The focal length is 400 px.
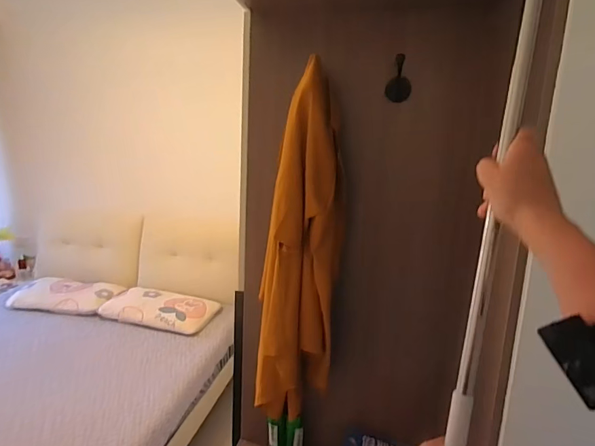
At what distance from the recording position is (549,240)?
0.39 metres

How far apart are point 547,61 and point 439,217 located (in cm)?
53.0

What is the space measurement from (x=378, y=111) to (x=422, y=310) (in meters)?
0.55

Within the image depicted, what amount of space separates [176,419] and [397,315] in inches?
50.00

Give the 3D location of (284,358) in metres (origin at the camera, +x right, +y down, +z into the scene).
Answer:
(-0.031, 0.335, 0.987)

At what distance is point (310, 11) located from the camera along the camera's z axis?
89.8 cm

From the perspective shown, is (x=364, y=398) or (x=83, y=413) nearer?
(x=364, y=398)

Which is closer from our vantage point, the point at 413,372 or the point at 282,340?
the point at 282,340

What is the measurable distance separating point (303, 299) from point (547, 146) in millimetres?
605

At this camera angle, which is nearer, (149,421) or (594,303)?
(594,303)

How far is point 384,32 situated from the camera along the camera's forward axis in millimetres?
879

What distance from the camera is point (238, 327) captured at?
1187 mm

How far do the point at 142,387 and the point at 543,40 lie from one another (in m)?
2.04

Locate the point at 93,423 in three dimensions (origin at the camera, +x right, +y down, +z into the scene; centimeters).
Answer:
(-83.7, 82.3, 163.9)

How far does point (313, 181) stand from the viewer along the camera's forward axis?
35.37 inches

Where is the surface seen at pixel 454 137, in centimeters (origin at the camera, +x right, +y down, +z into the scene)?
(39.6, -21.4, 100.5)

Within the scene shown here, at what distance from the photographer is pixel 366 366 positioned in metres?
1.13

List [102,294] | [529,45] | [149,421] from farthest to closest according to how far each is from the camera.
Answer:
[102,294]
[149,421]
[529,45]

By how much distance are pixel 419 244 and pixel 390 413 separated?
1.562 feet

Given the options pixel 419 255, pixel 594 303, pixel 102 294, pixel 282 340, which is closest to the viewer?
pixel 594 303

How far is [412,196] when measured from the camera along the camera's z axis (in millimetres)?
1082

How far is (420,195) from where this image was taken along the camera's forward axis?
1077 mm

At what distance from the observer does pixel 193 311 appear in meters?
2.55
